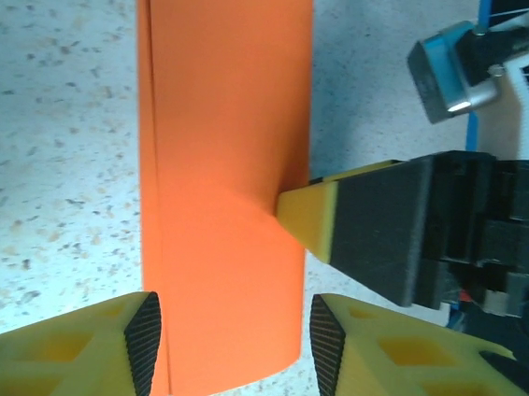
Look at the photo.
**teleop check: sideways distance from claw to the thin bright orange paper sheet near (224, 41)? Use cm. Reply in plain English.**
In the left-right direction, the thin bright orange paper sheet is displaced from the claw by 0.6 cm to the left.

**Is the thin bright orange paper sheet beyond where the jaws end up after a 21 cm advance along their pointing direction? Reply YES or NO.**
NO

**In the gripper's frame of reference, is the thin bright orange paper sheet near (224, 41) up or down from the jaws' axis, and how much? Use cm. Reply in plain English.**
For the arm to point straight at the thin bright orange paper sheet near (224, 41), its up/down shift in gripper coordinates is 5.3 cm up.

